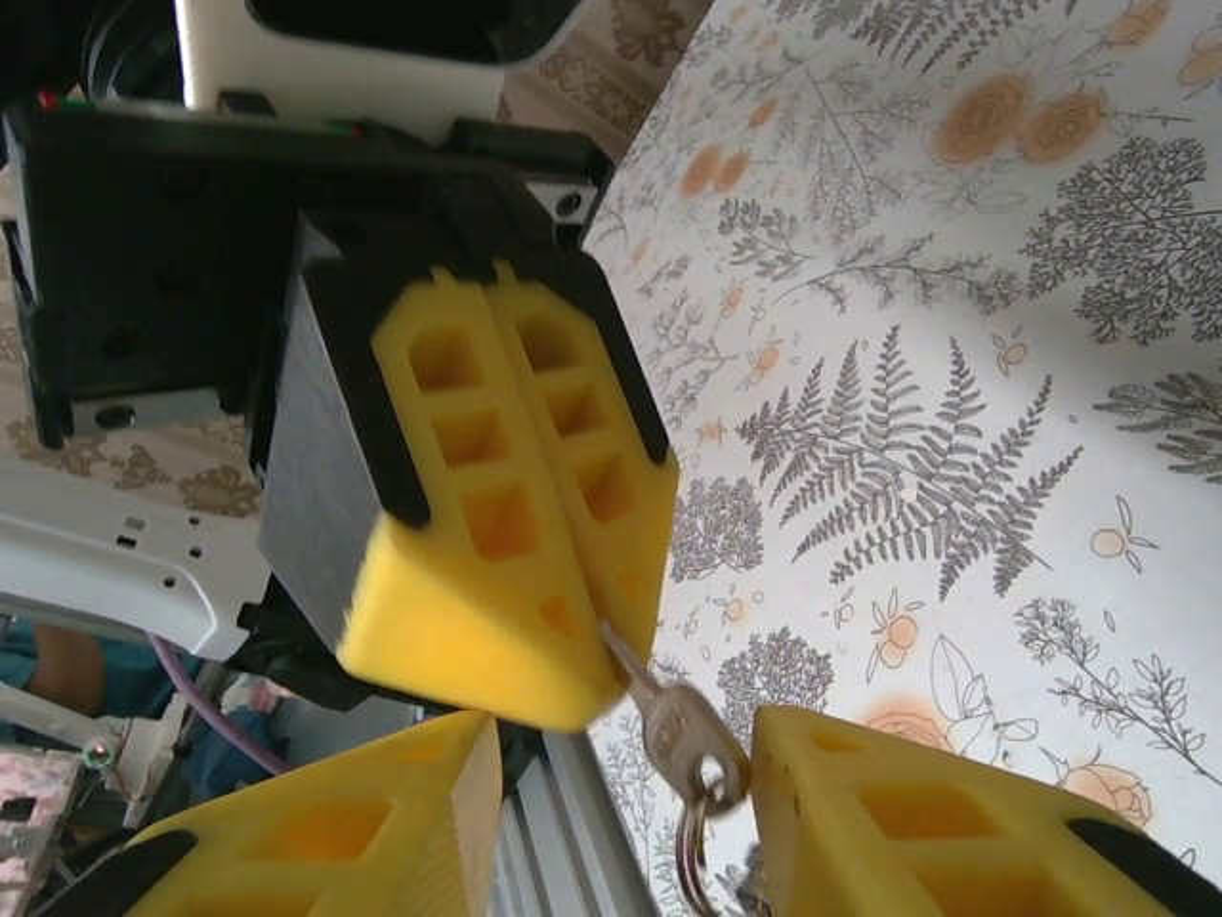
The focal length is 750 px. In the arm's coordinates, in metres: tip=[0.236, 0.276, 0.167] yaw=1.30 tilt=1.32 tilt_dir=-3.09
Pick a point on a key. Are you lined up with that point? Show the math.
Key: pixel (673, 730)
Going straight down, the gripper lands at: (648, 748)
Gap right in the picture ≈ 0.005 m
Gap up in the picture ≈ 0.000 m
Picture right, in the arm's axes = (cos(yaw), sin(yaw)) = (cos(1.30), sin(1.30)) = (0.267, 0.964)
Picture up, in the arm's axes = (-sin(yaw), cos(yaw)) = (-0.964, 0.267)
Move = gap right · picture right + gap up · picture up = 0.005 · (0.267, 0.964) + 0.000 · (-0.964, 0.267) = (0.001, 0.005) m
Target = tip + move = (0.236, 0.276) + (0.001, 0.005) = (0.237, 0.281) m
Length of the move = √(0.001² + 0.005²) = 0.005 m
Lined up (within 0.02 m)? 0.005 < 0.02, so yes
